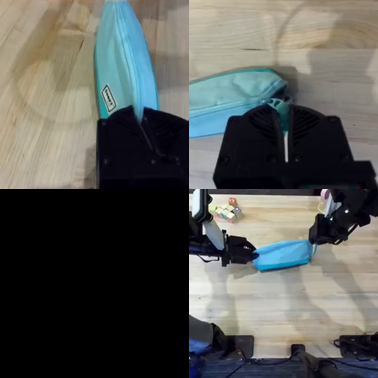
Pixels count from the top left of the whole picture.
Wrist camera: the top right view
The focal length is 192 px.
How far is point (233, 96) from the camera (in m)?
0.239
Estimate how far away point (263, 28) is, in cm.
27.0
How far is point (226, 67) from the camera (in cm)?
29.8
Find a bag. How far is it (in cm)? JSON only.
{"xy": [212, 107], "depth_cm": 23.5}
